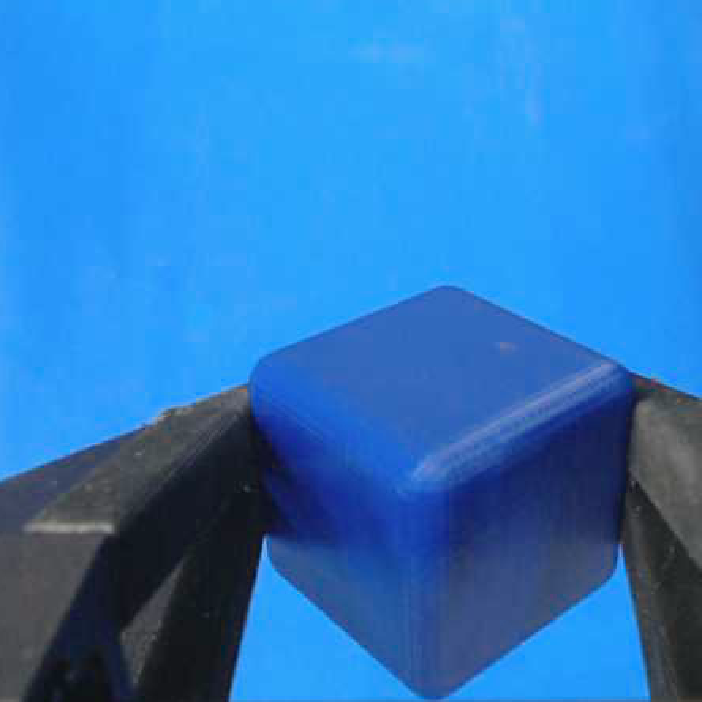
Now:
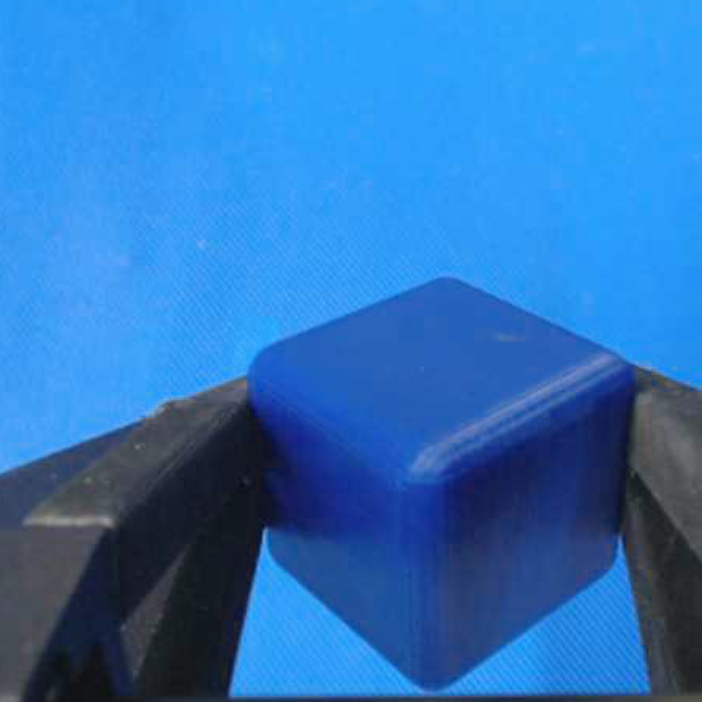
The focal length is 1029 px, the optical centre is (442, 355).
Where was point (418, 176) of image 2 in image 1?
[282, 196]
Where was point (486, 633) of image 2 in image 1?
moved
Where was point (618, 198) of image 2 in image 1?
[405, 204]
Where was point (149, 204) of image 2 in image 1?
[115, 221]
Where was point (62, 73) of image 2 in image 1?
[51, 143]
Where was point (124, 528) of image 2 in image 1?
on the gripper
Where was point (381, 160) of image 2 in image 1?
[259, 188]
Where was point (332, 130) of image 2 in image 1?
[227, 171]
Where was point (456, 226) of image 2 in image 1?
[308, 225]
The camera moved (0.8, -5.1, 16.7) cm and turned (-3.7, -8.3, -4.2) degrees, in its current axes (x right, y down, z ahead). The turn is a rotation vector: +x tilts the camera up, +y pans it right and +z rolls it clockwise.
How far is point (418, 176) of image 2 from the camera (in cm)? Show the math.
In image 1: (282, 196)
Lens distortion: small
Without the rotation = (282, 196) rotated by (3.7, 8.3, 4.2) degrees = (446, 123)
Parallax in y = 123 − 176 = -53 px
Pixels from centre = 123 − 355 = -232 px
Depth = (focal length × move down − pixels from centre × move ahead) / parallax = (1029 × (-5.1) − (-232) × 16.7) / (-53) = (-5247.9 − (-3874.4)) / (-53) = -1373.5 / (-53) = 25.9 cm
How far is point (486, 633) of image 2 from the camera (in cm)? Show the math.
In image 1: it moved, so can't triangulate
Depth ≈ 13.3 cm
